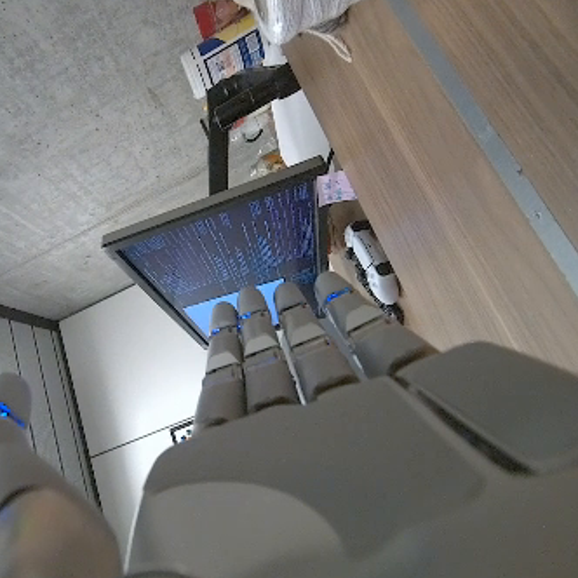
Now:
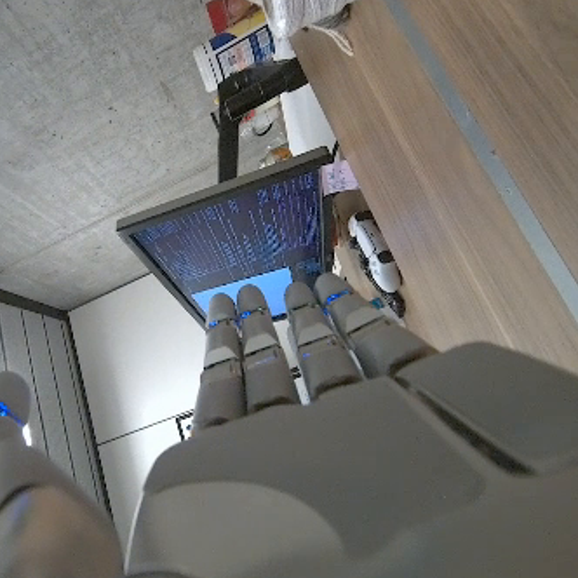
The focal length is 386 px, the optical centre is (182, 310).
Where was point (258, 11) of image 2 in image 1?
[247, 15]
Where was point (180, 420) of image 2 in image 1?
[174, 431]
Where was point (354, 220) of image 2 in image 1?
[350, 230]
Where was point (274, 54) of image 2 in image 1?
[264, 60]
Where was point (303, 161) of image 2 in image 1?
[298, 171]
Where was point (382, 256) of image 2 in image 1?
[380, 268]
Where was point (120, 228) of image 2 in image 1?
[107, 244]
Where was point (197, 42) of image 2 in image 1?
[184, 48]
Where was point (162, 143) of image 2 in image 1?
[151, 150]
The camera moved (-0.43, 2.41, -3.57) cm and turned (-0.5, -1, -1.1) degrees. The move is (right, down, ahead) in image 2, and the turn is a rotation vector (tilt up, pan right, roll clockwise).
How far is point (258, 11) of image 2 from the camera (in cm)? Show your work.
In image 1: (247, 15)
Lens distortion: small, but non-square pixels can throw off triangulation
Estimated depth: about 102.8 cm
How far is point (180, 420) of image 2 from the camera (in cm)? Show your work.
In image 1: (174, 431)
Lens distortion: small, but non-square pixels can throw off triangulation
Estimated depth: about 204.6 cm
